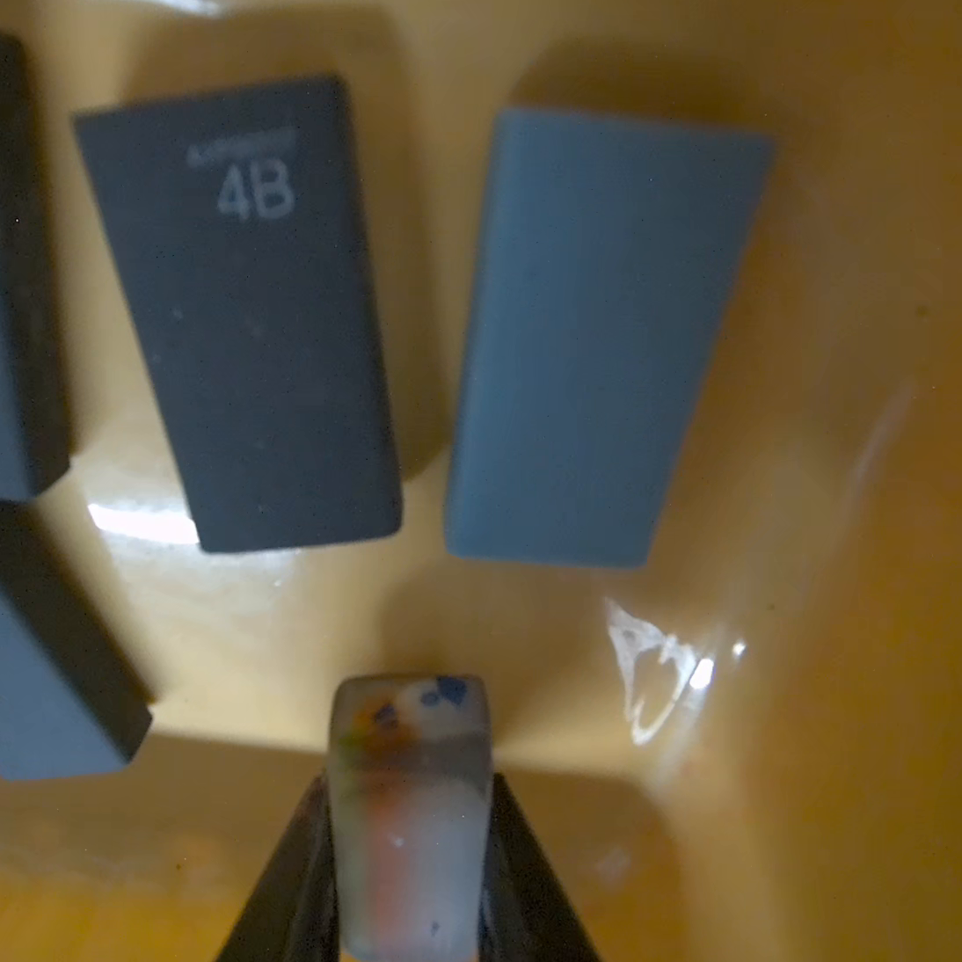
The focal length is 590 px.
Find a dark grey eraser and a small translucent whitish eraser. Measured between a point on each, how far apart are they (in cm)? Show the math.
Dark grey eraser: pixel (621, 204), depth ~ 5.2 cm
Small translucent whitish eraser: pixel (410, 764), depth ~ 7.2 cm
Difference across the image ~ 5.9 cm
Depth difference = 7.2 - 5.2 = 2.0 cm
Distance = sqrt(difference across the image**2 + depth difference**2) = sqrt(5.9**2 + 2.0**2) = 6.2 cm
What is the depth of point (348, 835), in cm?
7.5
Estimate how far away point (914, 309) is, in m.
0.064
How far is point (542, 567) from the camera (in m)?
0.082
